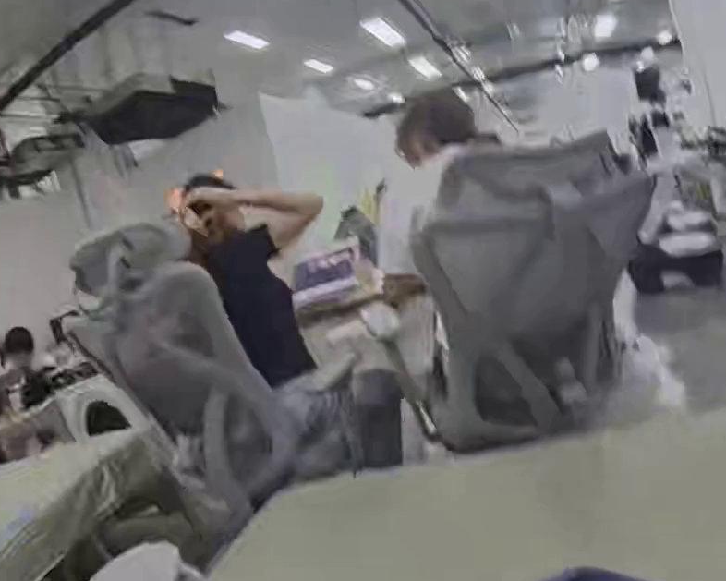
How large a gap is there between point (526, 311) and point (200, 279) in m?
0.695

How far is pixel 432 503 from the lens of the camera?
0.878 meters

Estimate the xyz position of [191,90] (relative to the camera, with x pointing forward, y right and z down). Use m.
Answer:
(6.502, -2.295, -2.595)

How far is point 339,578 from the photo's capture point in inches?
29.90

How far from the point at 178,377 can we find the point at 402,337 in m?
0.554

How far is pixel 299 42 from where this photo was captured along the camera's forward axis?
728.6 centimetres

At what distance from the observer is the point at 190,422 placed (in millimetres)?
1280

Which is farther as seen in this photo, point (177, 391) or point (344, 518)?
point (177, 391)

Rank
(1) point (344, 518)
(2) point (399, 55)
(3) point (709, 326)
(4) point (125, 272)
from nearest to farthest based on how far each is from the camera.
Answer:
1. (1) point (344, 518)
2. (4) point (125, 272)
3. (3) point (709, 326)
4. (2) point (399, 55)

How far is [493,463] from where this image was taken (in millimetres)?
939

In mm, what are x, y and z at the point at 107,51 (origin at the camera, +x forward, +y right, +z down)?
(6513, -3648, -3349)

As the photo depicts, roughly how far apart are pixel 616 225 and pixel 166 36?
7485 millimetres

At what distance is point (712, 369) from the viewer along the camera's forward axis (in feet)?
6.274

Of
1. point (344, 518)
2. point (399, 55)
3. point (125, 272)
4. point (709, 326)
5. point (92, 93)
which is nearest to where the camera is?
point (344, 518)

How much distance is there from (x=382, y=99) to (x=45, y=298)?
17.660 feet

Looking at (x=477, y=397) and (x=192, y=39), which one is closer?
(x=477, y=397)

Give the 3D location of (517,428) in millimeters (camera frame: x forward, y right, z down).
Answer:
(1108, 341, 306)

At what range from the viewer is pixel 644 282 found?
10.600 feet

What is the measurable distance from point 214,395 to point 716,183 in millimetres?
3536

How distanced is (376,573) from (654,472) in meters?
0.483

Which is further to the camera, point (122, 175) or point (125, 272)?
point (122, 175)

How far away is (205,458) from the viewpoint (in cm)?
126.4

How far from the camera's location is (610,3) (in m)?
6.286
